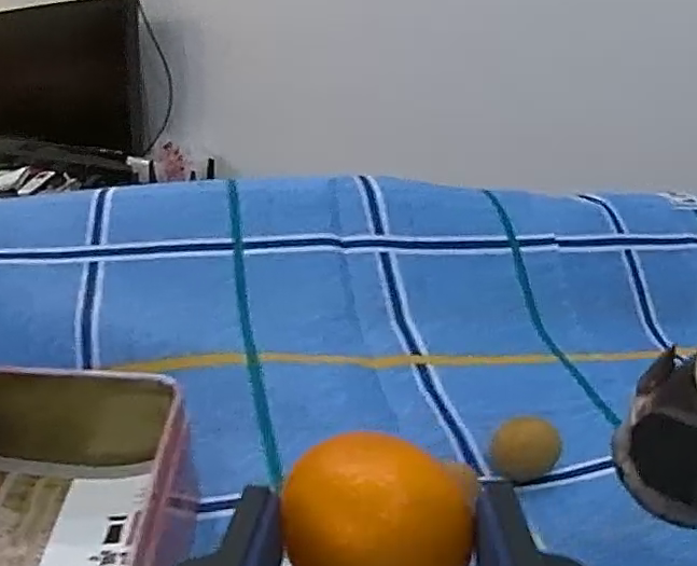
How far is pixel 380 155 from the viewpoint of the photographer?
1.500m

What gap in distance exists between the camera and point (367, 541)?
10.8cm

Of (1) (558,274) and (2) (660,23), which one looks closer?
(1) (558,274)

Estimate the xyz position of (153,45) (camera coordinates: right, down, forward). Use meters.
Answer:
(-0.542, -0.663, 1.694)

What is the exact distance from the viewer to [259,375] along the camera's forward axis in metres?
0.288

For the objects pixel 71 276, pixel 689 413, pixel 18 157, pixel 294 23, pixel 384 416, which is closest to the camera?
pixel 689 413

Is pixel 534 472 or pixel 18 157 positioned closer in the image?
pixel 534 472

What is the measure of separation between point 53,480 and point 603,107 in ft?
4.119

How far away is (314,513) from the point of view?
11.3cm

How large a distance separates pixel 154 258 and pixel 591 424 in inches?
9.13

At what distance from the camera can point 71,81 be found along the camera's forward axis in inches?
67.45

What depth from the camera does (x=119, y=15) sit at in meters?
1.554

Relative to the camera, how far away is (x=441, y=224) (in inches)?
14.68

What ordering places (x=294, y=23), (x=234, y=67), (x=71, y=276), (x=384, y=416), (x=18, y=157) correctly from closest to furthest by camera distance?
(x=384, y=416)
(x=71, y=276)
(x=294, y=23)
(x=234, y=67)
(x=18, y=157)

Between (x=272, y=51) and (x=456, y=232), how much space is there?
1312mm

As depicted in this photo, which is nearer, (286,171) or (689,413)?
(689,413)

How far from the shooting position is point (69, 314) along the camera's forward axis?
30.0cm

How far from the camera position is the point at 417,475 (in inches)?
4.56

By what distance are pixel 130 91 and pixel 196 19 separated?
253 millimetres

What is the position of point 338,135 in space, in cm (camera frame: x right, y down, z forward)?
(-2.4, -34.9, 153.1)

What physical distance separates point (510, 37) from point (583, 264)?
104.7 cm

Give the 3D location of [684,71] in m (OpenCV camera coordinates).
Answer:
(0.648, -0.426, 1.123)

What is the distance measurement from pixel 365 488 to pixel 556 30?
51.37 inches
